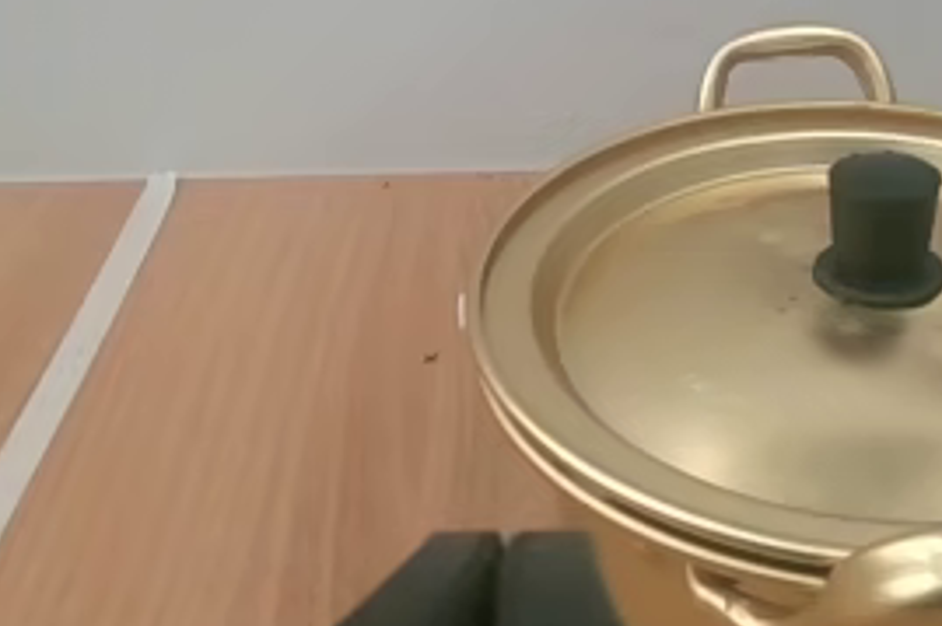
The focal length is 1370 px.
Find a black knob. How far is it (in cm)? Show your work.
Pixel: (880, 229)
Opposite edges: (880, 152), (880, 309)
Span in the image = 309 - 152 = 157 px
Real span ≈ 3.3 cm
Distance from the camera = focal length × real span / span in the image = 1370 × 3.3 / 157 = 28.8 cm
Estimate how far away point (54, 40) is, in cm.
46.6
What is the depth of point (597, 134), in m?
0.49
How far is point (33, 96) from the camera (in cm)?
47.7
